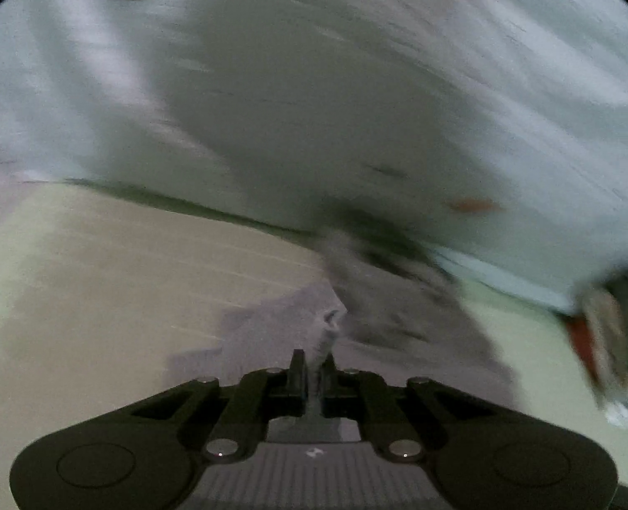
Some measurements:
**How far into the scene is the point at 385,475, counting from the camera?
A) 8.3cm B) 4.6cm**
B

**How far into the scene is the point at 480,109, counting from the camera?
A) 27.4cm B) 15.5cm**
A

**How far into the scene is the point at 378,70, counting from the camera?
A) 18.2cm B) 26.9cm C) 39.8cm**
B

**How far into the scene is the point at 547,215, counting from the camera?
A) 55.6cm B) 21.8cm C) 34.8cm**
C

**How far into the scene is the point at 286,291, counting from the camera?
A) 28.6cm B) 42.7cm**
A

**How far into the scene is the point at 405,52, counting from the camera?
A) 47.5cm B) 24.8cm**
B

